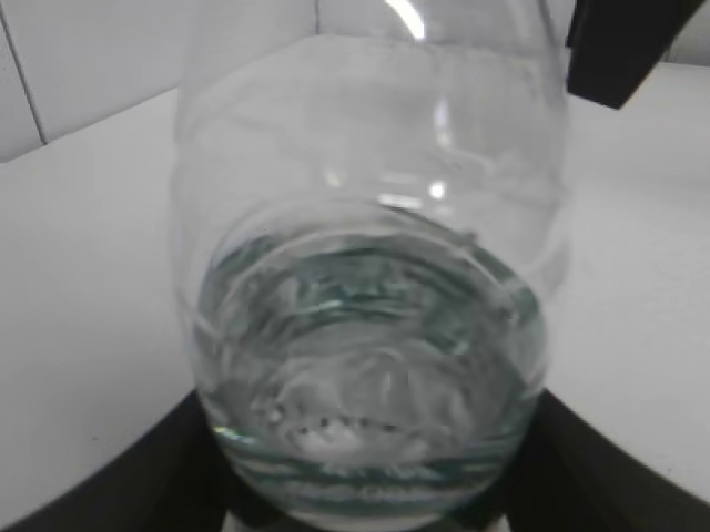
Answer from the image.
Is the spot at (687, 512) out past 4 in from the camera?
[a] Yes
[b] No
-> b
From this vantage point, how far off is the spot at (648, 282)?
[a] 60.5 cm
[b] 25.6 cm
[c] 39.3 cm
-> b
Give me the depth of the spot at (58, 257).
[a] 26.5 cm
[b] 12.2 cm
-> a
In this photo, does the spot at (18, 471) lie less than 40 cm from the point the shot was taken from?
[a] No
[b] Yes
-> b
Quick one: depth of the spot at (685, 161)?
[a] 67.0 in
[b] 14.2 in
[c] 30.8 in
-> b
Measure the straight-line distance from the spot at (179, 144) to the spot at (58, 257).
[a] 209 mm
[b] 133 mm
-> b
